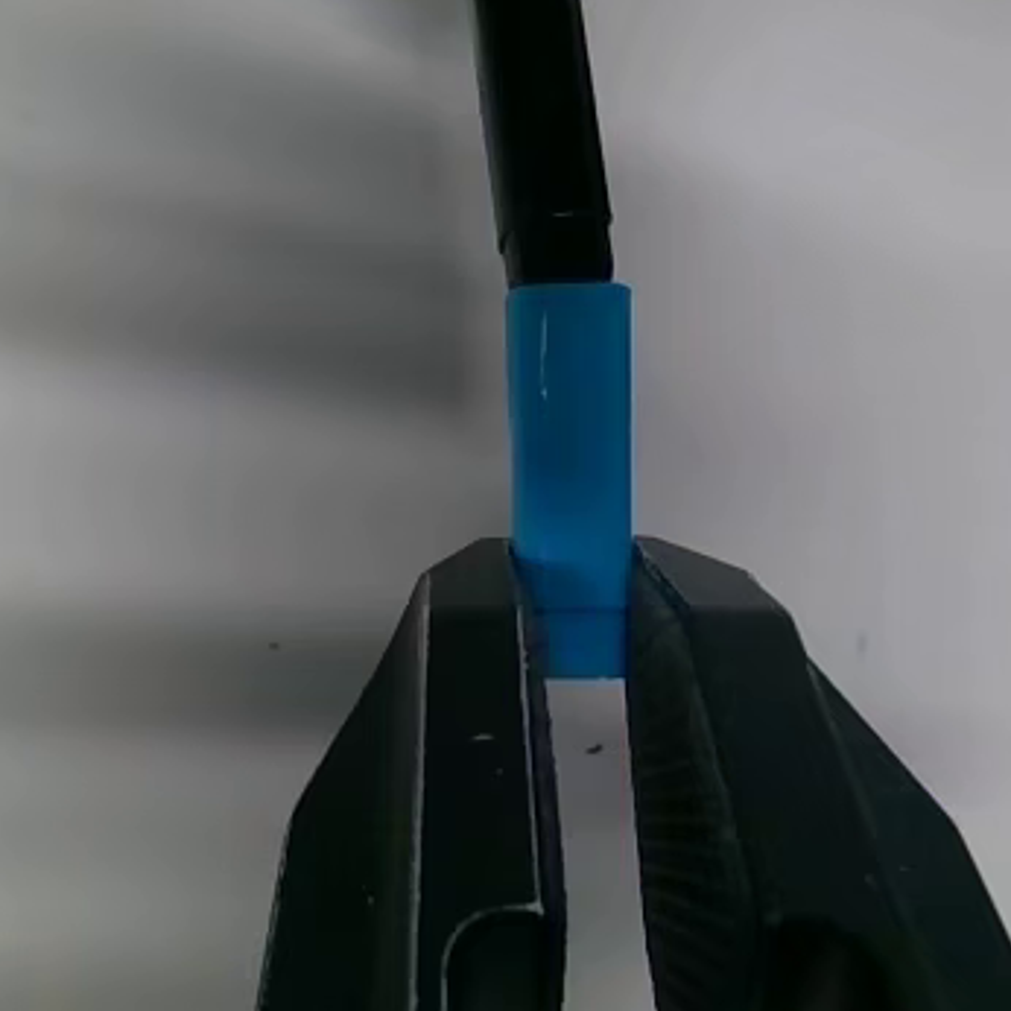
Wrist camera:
<question>Work out how long the light-blue cap at (571, 454) is. Answer in centimeters.</question>
<answer>3.2</answer>
